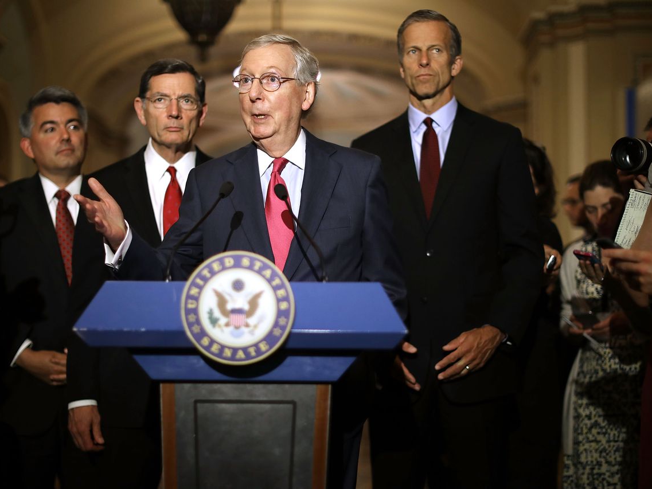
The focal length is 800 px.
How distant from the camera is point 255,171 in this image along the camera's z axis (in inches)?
80.0

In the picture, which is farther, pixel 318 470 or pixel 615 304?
pixel 615 304

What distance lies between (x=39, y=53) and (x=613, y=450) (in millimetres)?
8486

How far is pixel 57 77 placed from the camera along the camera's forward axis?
10.2 meters

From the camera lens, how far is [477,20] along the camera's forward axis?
33.4 feet

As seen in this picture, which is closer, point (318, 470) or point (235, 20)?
point (318, 470)

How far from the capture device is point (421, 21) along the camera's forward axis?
2.57 metres

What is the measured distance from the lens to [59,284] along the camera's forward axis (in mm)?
2678

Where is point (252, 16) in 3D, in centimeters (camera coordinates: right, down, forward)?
(-96, -298, 1047)

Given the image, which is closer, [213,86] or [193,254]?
[193,254]

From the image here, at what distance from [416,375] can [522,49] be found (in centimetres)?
840

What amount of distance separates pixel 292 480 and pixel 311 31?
31.9 feet

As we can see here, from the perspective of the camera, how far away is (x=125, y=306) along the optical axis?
1.50 meters

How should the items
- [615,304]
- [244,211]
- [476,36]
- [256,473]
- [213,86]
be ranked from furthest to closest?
1. [213,86]
2. [476,36]
3. [615,304]
4. [244,211]
5. [256,473]

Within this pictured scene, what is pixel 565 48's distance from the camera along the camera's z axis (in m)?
7.73

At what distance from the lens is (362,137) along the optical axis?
2.67 meters

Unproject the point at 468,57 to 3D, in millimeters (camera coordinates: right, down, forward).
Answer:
(1851, -2424, 10460)

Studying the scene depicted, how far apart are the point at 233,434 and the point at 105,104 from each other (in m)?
11.0

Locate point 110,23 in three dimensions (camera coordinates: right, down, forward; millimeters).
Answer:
(-2797, -2879, 10400)

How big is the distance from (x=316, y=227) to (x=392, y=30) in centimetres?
910

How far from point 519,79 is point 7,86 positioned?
19.8 ft

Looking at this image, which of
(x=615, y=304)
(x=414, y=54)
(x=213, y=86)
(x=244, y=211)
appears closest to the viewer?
(x=244, y=211)

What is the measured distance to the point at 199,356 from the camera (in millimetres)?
1555
